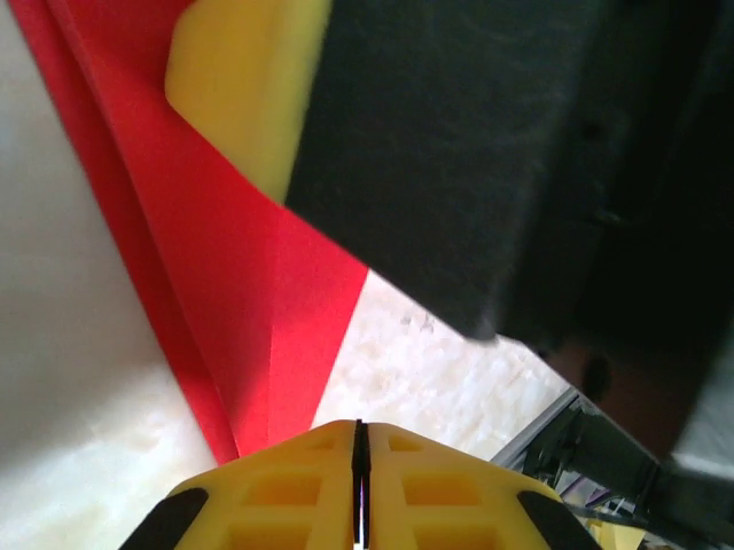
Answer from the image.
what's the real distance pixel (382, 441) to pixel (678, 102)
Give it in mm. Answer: 68
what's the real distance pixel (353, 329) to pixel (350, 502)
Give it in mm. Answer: 86
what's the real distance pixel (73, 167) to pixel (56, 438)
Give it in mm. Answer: 53
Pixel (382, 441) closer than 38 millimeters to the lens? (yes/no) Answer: No.
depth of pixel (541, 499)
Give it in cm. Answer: 6.2
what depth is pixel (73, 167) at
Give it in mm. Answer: 77
